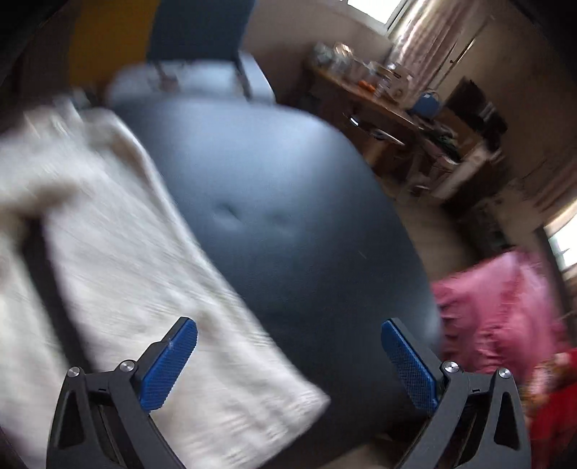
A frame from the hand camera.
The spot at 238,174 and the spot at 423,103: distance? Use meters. Around 1.656 m.
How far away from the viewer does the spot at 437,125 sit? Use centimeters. 106.7 cm, roughly.
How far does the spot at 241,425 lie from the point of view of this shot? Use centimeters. Around 12.1 cm.
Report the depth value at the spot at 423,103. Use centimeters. Roughly 110.2 cm from the viewpoint.
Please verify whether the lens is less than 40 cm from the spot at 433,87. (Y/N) N
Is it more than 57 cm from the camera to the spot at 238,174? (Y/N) N
